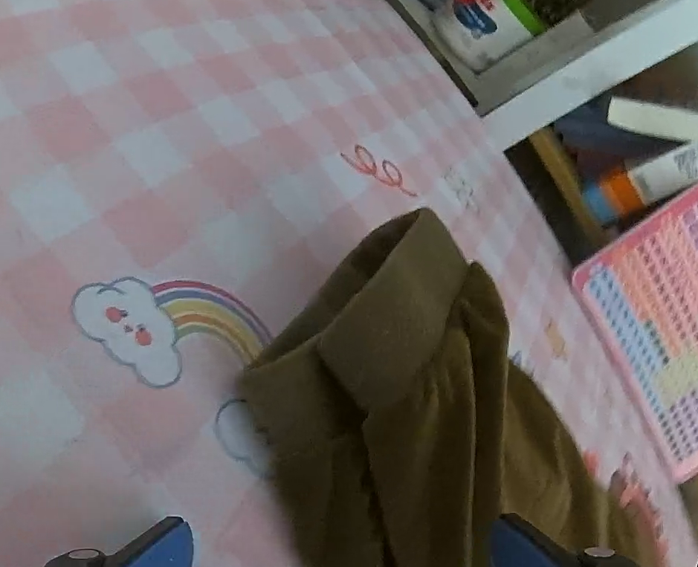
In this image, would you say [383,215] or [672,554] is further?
[672,554]

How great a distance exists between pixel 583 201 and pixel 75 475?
1.757 feet

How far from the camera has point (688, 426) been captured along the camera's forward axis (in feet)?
1.763

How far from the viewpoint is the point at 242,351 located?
19.6cm

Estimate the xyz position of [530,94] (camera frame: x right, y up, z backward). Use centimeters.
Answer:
(17.2, 18.9, -50.0)

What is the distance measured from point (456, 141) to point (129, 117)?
0.990ft

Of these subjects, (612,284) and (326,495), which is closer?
(326,495)

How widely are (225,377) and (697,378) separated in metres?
0.549

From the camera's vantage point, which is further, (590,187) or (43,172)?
(590,187)

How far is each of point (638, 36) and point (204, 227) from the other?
44.0 cm

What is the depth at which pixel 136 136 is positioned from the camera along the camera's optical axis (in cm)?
20.5

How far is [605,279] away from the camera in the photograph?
0.503m

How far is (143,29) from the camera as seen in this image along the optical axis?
0.774 ft

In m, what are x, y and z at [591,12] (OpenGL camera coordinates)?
(0.296, 0.354, -0.593)

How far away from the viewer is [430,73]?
1.593 feet

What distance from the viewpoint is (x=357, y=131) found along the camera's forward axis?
0.333 meters

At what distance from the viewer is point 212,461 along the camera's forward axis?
0.166 metres
